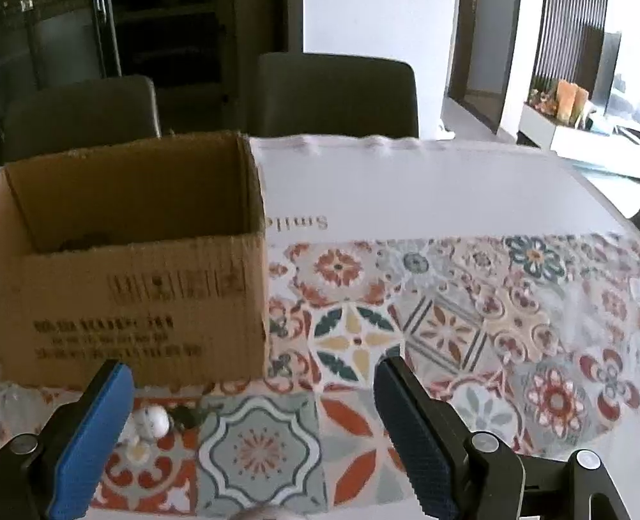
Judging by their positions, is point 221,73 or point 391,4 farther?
point 221,73

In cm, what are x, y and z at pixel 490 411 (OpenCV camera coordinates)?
(15.2, 12.8, 30.1)

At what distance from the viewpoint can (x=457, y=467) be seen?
7.1 cm

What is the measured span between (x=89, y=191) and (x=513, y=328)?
43.7cm

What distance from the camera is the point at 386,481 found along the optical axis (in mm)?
254

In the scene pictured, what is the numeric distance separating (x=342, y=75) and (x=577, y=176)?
54.7 centimetres

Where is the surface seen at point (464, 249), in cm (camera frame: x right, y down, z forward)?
(17.9, -1.3, 46.5)

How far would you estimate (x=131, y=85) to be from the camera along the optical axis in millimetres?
622

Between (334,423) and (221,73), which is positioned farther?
(221,73)

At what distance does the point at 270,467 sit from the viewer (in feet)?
0.837

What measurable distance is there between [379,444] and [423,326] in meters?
0.130

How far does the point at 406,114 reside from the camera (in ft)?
2.693

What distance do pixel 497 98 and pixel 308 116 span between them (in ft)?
8.951

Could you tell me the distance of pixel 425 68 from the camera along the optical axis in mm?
1421

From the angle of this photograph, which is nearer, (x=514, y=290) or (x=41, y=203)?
(x=41, y=203)

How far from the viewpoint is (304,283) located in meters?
0.401

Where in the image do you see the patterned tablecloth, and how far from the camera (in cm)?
[502,319], 38.3 cm

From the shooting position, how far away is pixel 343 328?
36.1 centimetres
